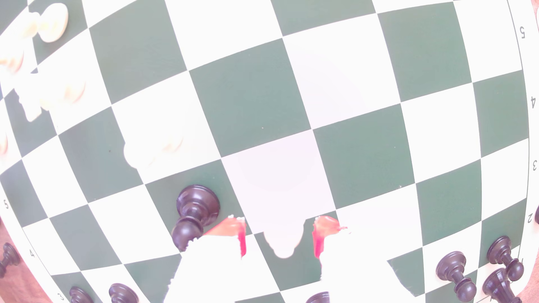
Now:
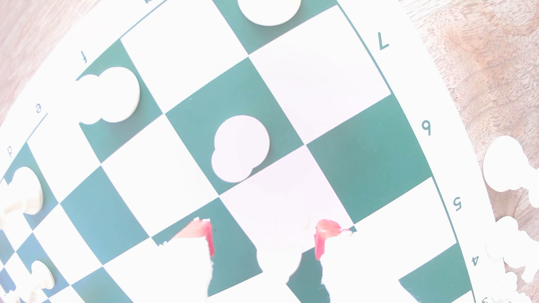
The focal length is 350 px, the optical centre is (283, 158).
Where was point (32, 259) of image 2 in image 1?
[49, 6]
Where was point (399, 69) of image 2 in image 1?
out of view
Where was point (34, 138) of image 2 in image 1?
out of view
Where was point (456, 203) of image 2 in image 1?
[521, 30]
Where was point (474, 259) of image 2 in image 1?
[533, 100]
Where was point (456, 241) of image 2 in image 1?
[521, 68]
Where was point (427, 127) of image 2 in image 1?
out of view
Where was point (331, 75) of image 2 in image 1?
out of view
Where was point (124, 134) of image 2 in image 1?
out of view
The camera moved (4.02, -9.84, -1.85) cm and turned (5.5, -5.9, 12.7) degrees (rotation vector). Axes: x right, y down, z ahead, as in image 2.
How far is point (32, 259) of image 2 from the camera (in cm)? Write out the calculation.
Match in image 1: (49, 6)
Lens distortion: too large to triangulate
Depth by eye ≈ 14.4 cm
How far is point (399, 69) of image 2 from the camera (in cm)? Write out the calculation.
Match in image 1: out of view, so can't triangulate
Depth by eye ≈ 11.8 cm
